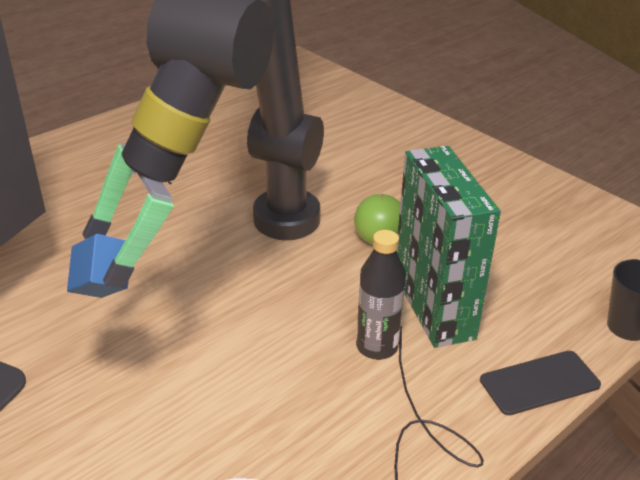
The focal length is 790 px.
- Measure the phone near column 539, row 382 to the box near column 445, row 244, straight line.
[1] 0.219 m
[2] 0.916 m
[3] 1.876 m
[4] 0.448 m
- 1
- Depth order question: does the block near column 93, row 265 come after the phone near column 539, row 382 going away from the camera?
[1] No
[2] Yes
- 1
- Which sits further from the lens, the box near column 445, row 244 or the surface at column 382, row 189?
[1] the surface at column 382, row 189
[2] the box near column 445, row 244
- 1
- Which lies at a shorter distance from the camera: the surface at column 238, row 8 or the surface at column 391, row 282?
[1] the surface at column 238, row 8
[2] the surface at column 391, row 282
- 1
